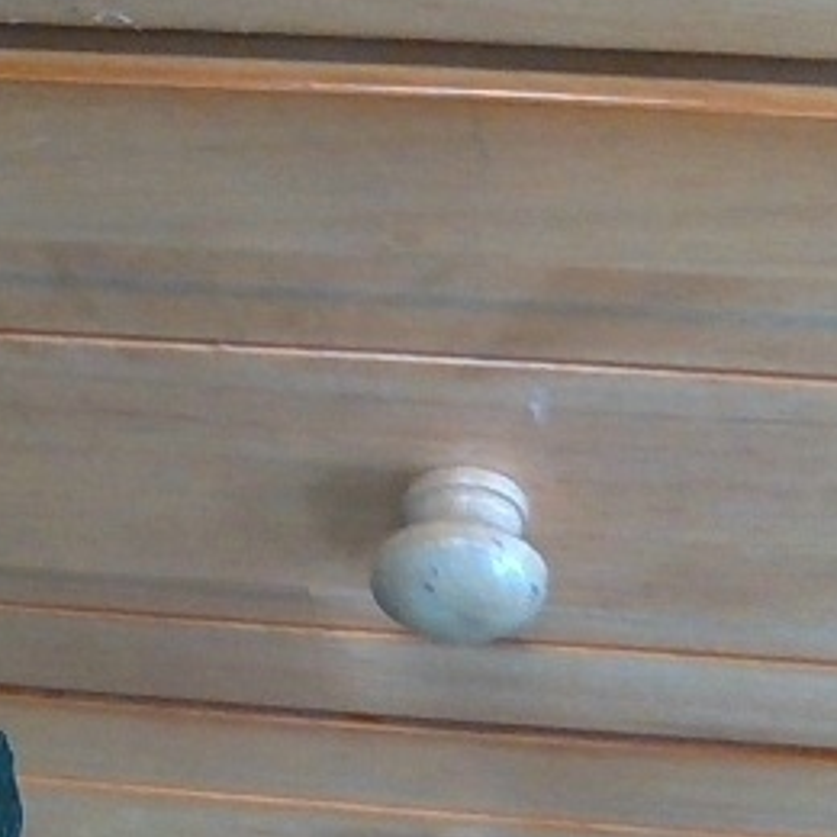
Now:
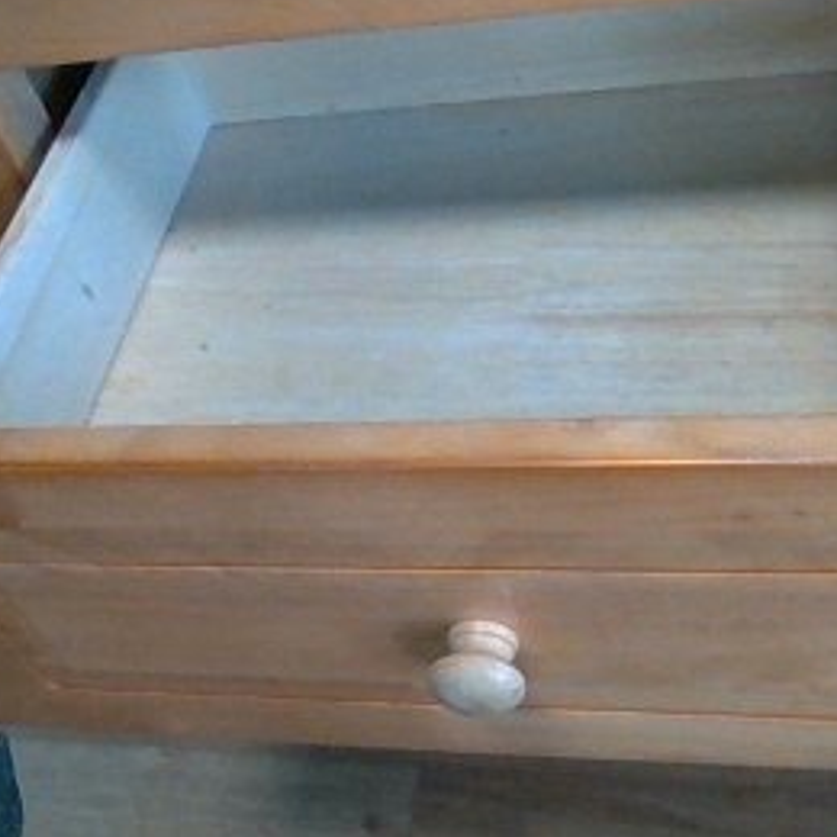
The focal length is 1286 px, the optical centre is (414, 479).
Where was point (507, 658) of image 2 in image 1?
moved
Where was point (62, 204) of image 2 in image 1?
out of view
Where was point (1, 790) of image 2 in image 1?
on the gripper
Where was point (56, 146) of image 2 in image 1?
out of view
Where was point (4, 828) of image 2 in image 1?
on the gripper
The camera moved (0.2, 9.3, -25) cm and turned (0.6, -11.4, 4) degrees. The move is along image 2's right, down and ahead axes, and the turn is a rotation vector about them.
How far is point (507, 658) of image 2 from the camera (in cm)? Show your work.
In image 1: it moved, so can't triangulate
Depth by eye: about 32.9 cm
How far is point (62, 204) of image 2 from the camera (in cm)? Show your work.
In image 1: out of view, so can't triangulate
Depth by eye: about 45.3 cm
